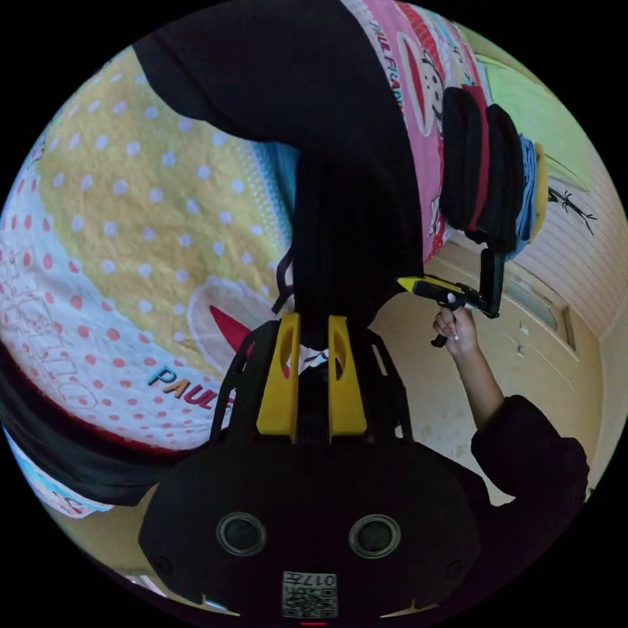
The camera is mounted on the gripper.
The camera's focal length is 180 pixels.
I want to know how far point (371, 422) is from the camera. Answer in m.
around 0.063 meters
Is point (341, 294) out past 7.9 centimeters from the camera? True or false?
true
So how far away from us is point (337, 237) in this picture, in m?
around 0.140 meters
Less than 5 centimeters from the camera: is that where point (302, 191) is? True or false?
false
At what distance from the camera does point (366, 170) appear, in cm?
around 12.0 centimeters
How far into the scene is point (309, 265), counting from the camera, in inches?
around 5.3 inches
